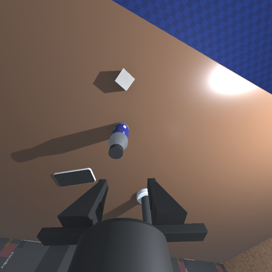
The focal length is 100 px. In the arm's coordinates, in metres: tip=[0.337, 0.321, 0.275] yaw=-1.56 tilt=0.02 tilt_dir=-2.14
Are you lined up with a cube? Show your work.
Cube: at (125, 79)
Spot straight below the gripper: (130, 125)
Error right in the image ≈ -0.007 m
Error up in the image ≈ 0.128 m
Image right, in the arm's axes = (cos(yaw), sin(yaw)) = (cos(-1.56), sin(-1.56)) = (0.011, -1.000)
Image up, in the arm's axes = (-sin(yaw), cos(yaw)) = (1.000, 0.011)
Move = error right × image right + error up × image up = -0.007 × (0.011, -1.000) + 0.128 × (1.000, 0.011) = (0.128, 0.008) m
Goal = tip + move = (0.337, 0.321) + (0.128, 0.008) = (0.465, 0.329) m
Distance to move = √(0.128² + 0.008²) = 0.128 m
Lined up (within 0.02 m)? 0.128 ≥ 0.02, so no
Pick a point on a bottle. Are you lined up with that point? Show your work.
Bottle: at (118, 140)
Spot straight below the gripper: (130, 125)
Error right in the image ≈ -0.023 m
Error up in the image ≈ 0.004 m
Image right, in the arm's axes = (cos(yaw), sin(yaw)) = (cos(-1.56), sin(-1.56)) = (0.011, -1.000)
Image up, in the arm's axes = (-sin(yaw), cos(yaw)) = (1.000, 0.011)
Move = error right × image right + error up × image up = -0.023 × (0.011, -1.000) + 0.004 × (1.000, 0.011) = (0.004, 0.023) m
Goal = tip + move = (0.337, 0.321) + (0.004, 0.023) = (0.341, 0.344) m
Distance to move = √(0.004² + 0.023²) = 0.023 m
Lined up (within 0.02 m)? 0.023 ≥ 0.02, so no
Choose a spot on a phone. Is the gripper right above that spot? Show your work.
Phone: at (74, 177)
Spot straight below the gripper: (130, 125)
Error right in the image ≈ -0.231 m
Error up in the image ≈ -0.215 m
Image right, in the arm's axes = (cos(yaw), sin(yaw)) = (cos(-1.56), sin(-1.56)) = (0.011, -1.000)
Image up, in the arm's axes = (-sin(yaw), cos(yaw)) = (1.000, 0.011)
Move = error right × image right + error up × image up = -0.231 × (0.011, -1.000) + (-0.215) × (1.000, 0.011) = (-0.218, 0.229) m
Goal = tip + move = (0.337, 0.321) + (-0.218, 0.229) = (0.119, 0.550) m
Distance to move = √((-0.218)² + 0.229²) = 0.316 m
Lined up (within 0.02 m)? 0.316 ≥ 0.02, so no
